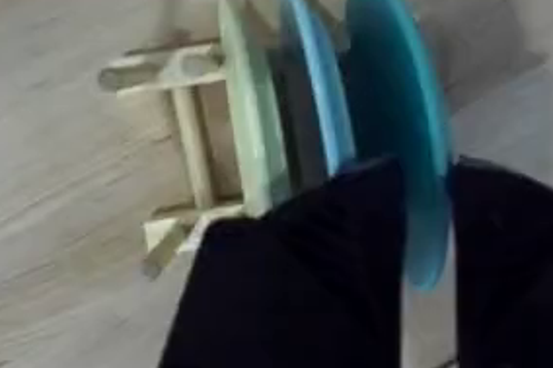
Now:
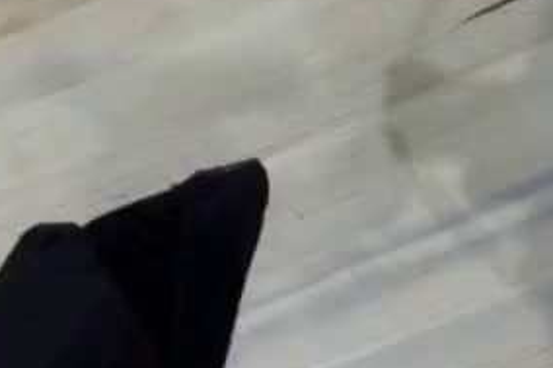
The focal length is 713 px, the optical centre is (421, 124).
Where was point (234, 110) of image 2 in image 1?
out of view
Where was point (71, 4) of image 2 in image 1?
out of view
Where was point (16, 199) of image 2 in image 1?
out of view
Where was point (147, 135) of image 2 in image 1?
out of view
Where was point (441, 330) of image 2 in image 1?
out of view
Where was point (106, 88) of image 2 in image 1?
out of view
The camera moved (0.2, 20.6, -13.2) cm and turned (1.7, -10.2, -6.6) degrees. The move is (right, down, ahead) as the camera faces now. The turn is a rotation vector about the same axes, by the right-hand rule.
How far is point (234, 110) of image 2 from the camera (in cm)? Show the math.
In image 1: out of view, so can't triangulate
Estimated depth ≈ 46.4 cm
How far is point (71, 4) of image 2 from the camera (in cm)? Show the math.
In image 1: out of view, so can't triangulate
Estimated depth ≈ 46.2 cm
